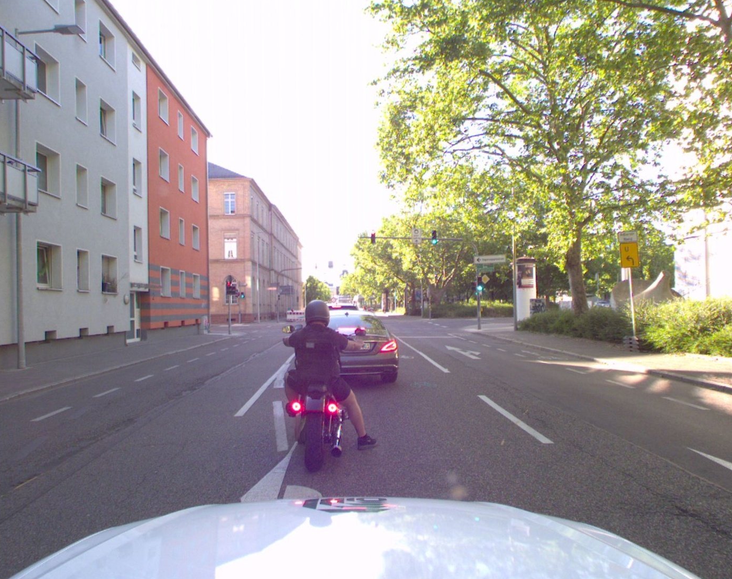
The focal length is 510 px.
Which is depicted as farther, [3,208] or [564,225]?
[564,225]

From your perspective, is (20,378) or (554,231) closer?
(20,378)

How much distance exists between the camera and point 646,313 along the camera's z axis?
51.9 ft

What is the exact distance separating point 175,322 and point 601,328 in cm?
1885

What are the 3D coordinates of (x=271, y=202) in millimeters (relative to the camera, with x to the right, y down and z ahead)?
(-11247, -9859, 59332)

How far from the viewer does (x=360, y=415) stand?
5.39 metres

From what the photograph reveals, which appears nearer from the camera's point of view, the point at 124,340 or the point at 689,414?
the point at 689,414

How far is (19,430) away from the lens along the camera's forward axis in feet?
21.6

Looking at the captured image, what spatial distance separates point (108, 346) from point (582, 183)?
17645 mm

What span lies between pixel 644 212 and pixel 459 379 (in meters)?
14.9

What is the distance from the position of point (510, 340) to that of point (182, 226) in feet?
57.1

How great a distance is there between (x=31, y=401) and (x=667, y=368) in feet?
42.4

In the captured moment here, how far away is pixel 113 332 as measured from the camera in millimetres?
18286

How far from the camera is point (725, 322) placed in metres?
13.7

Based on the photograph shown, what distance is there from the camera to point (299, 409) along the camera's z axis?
4.68m

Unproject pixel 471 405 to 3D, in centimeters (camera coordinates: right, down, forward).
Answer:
(157, 173, 783)

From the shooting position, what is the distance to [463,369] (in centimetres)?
1196

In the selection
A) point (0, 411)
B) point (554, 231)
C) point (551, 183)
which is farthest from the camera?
point (554, 231)

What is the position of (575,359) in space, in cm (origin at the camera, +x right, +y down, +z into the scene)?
(581, 194, 1471)

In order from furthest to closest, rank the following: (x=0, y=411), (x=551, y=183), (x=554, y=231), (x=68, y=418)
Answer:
(x=554, y=231) > (x=551, y=183) > (x=0, y=411) > (x=68, y=418)

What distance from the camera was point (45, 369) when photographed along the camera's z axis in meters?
12.6

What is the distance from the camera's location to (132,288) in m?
20.1

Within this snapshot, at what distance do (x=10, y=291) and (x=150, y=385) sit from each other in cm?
534
